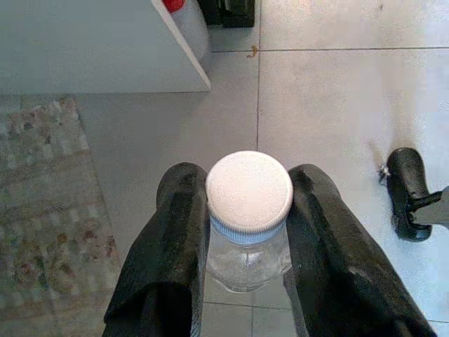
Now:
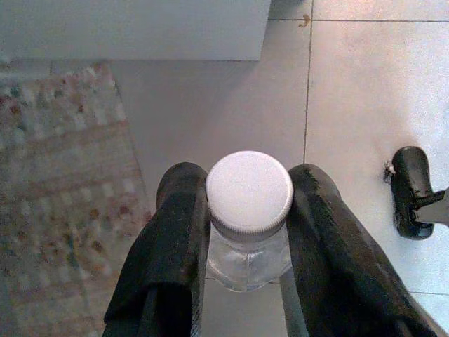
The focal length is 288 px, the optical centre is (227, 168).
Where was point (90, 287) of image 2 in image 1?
[59, 307]
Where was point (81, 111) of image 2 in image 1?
[48, 142]
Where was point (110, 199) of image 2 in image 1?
[76, 224]
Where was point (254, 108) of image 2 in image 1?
[206, 137]
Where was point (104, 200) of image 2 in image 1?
[71, 225]
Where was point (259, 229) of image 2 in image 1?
moved
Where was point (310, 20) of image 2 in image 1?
[258, 50]
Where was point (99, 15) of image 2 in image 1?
[37, 65]
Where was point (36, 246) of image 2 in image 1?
[10, 267]
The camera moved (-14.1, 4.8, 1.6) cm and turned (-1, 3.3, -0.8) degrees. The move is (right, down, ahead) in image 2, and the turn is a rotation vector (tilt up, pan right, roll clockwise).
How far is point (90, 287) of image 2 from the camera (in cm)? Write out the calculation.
Match in image 1: (59, 307)
Lens distortion: small
With the camera's turn undone = (59, 307) rotated by (1, -3.3, 0.8) degrees = (36, 303)
Parallax in x = 36 - 90 = -54 px
Pixels from centre = 36 - 227 = -191 px
Depth = (focal length * move right - pixels from centre * move ahead) / parallax = (288 * (-14.1) - (-191) * 1.6) / (-54) = (-4060.8 - (-305.6)) / (-54) = -3755.2 / (-54) = 69.5 cm
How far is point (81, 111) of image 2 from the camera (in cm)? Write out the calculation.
Match in image 1: (48, 142)
Lens distortion: small
With the camera's turn undone = (48, 142) rotated by (1, -3.3, 0.8) degrees = (24, 133)
Parallax in x = 24 - 81 = -57 px
Pixels from centre = 24 - 227 = -203 px
Depth = (focal length * move right - pixels from centre * move ahead) / parallax = (288 * (-14.1) - (-203) * 1.6) / (-57) = (-4060.8 - (-324.8)) / (-57) = -3736 / (-57) = 65.5 cm
